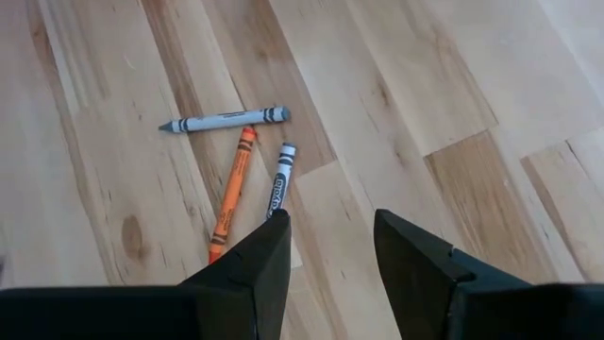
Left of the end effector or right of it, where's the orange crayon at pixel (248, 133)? The orange crayon at pixel (248, 133)? left.
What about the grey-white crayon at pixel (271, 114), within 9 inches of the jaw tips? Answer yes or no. yes
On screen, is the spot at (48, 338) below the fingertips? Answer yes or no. Yes.
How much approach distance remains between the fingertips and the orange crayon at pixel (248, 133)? Something like 3.6 inches.
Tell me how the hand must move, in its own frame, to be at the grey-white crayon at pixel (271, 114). Move 1.3 inches to the left, 0.9 inches up and 3.6 inches forward.
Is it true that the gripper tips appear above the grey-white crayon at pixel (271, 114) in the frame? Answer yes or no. No.
